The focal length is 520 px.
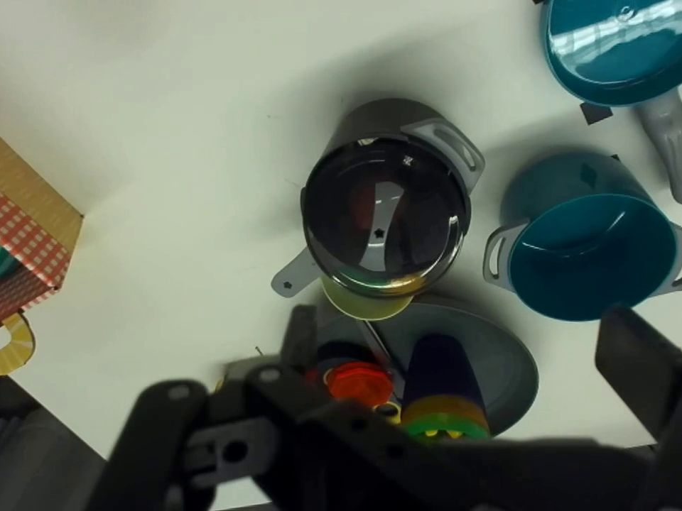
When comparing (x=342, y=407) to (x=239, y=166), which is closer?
(x=342, y=407)

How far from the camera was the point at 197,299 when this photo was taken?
1.821ft

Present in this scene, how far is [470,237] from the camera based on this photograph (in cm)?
47.0

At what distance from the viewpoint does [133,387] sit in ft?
2.17

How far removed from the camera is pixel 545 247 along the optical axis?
46.0 centimetres

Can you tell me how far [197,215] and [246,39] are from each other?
0.561ft

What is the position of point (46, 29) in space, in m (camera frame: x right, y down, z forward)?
(-0.220, -0.169, 0.396)

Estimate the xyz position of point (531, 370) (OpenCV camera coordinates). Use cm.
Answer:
(18.3, 11.1, 49.5)

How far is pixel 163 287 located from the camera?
54.8 cm

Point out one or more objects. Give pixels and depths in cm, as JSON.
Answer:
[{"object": "pot", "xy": [383, 119], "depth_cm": 34.8}]

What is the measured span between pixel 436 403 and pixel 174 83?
33.5 centimetres

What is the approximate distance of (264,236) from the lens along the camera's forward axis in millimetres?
494

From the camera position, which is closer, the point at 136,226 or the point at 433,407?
the point at 433,407

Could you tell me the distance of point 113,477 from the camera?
0.09 metres

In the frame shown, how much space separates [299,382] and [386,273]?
10.53 inches

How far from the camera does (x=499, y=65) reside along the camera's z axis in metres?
0.38

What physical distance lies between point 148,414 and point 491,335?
452mm

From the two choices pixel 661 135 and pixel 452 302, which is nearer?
pixel 661 135
